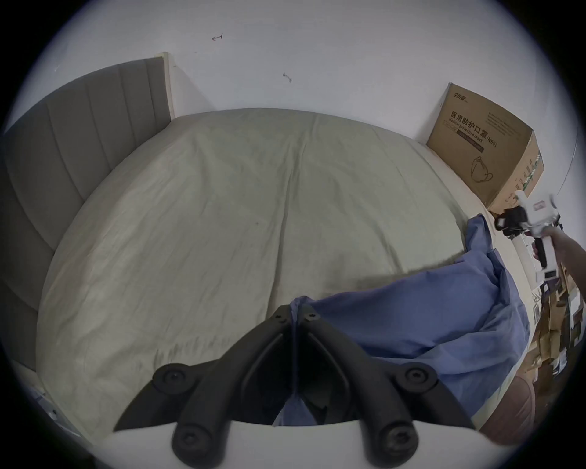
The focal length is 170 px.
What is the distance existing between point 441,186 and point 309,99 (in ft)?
2.270

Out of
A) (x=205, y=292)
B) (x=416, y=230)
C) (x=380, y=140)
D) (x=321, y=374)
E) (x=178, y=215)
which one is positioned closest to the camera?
(x=321, y=374)

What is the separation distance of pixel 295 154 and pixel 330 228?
22.5cm

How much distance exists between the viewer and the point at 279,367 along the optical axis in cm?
7.2

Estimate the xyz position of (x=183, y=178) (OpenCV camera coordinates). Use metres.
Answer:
(-0.216, -0.113, 0.286)

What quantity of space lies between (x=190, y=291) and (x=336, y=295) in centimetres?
16.1

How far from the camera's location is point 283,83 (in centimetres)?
60.4

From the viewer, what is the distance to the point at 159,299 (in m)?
0.151

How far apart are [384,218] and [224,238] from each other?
10.03 inches

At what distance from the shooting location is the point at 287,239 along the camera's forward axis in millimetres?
222

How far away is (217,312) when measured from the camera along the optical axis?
0.512 ft

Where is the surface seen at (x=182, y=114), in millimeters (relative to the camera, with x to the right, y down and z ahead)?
(-582, -635, 637)

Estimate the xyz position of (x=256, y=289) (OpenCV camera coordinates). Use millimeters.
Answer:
(-40, 58, 177)

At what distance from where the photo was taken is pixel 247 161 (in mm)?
334

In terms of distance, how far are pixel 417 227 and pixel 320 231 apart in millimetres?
200

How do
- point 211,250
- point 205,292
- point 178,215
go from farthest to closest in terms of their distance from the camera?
point 178,215, point 211,250, point 205,292

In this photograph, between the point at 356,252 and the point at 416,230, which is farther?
the point at 416,230

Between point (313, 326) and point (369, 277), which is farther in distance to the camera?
point (369, 277)

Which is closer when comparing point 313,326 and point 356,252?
point 313,326

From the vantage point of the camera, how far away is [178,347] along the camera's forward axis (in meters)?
0.125

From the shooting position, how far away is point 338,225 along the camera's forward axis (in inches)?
9.73

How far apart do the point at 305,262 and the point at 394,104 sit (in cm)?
101.4

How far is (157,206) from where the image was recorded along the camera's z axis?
0.235 metres
